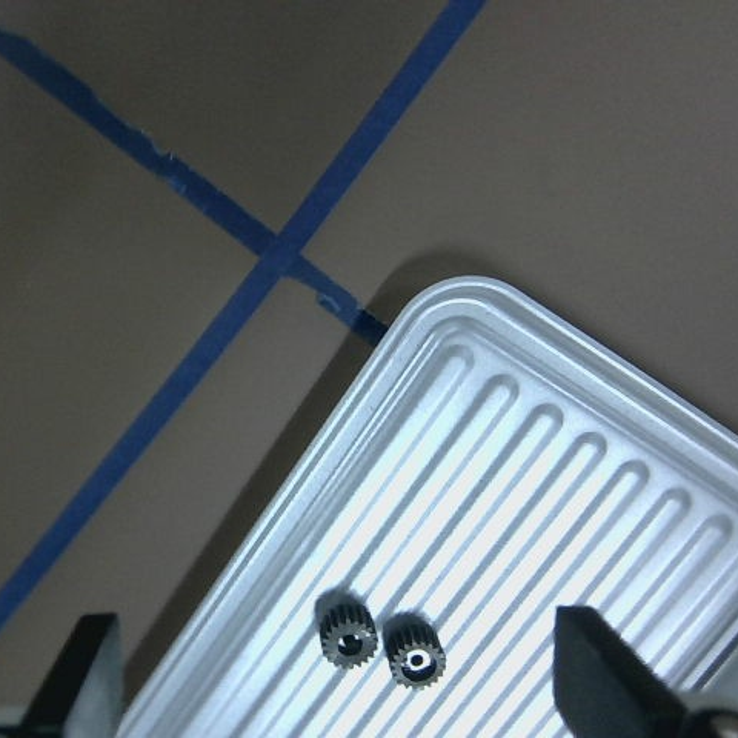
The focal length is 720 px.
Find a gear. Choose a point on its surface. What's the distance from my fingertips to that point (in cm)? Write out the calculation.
Where the fingertips would meet: pixel (332, 626), depth ≈ 16.0 cm
Gear: pixel (346, 631), depth ≈ 26.6 cm
Ahead = object depth - fingertip depth = 26.6 - 16.0 = 10.6 cm
Right of the fingertips ≈ 1.3 cm
Down from the fingertips ≈ 4.0 cm
Distance = √(ahead² + right² + down²) = √(10.6² + 1.3² + 4.0²) = 11.4 cm
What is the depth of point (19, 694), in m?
0.288
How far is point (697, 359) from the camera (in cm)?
25.8
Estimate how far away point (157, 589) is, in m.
0.279
